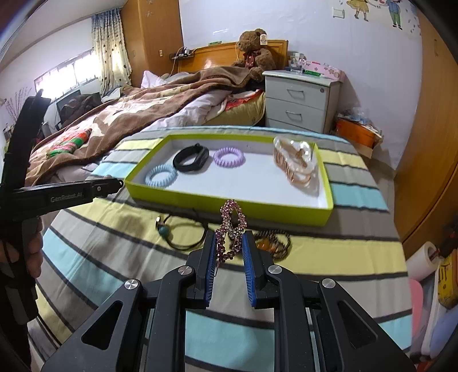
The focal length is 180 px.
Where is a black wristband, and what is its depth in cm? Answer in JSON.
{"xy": [197, 164], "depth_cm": 27.2}
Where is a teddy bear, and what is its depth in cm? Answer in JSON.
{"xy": [258, 58], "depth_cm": 89.2}
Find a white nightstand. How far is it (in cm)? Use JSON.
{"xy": [299, 101], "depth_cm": 82.4}
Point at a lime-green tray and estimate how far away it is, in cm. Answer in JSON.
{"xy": [299, 215], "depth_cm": 18.1}
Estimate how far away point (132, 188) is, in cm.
22.7
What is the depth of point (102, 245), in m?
0.18
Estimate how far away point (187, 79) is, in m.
1.15
